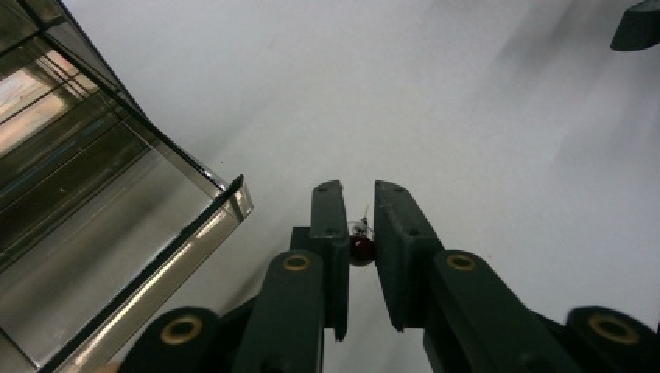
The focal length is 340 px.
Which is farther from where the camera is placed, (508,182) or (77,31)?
(508,182)

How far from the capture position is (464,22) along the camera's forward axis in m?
0.221

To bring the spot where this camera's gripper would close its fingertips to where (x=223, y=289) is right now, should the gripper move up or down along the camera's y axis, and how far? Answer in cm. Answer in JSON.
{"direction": "down", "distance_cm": 3.6}

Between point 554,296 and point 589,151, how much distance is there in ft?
0.281

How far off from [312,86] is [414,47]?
0.234ft

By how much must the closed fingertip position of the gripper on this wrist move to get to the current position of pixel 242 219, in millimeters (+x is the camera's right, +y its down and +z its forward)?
(-41, 4, 6)

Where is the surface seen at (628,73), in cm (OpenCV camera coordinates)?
(18.4, -7.0, 20.7)

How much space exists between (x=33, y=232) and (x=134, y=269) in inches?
1.83

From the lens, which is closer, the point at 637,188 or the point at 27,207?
the point at 27,207

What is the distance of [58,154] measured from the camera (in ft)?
0.441

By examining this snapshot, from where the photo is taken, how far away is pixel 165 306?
0.452 feet

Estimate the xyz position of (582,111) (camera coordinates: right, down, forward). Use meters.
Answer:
(0.145, -0.044, 0.192)

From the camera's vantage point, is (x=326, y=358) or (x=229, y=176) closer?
(x=326, y=358)

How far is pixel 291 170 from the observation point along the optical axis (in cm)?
16.8

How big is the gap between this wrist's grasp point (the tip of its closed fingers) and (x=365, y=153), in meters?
0.066

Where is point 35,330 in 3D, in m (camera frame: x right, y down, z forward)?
(-0.116, 0.056, 0.132)

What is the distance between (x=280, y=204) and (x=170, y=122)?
0.076 m

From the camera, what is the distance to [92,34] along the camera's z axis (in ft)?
0.663

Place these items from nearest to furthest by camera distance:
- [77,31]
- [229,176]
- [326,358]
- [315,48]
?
[77,31], [326,358], [229,176], [315,48]

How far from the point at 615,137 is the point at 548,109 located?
38mm

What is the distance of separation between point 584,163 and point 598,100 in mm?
49

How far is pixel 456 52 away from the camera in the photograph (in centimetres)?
20.9

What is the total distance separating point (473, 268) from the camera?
2.56 inches

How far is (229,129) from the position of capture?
0.177m

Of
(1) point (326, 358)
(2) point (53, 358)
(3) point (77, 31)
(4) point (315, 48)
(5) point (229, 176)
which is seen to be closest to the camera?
(2) point (53, 358)

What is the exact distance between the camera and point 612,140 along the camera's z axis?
184 mm

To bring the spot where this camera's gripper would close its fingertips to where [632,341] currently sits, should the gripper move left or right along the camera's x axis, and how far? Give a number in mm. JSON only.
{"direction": "right", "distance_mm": 35}
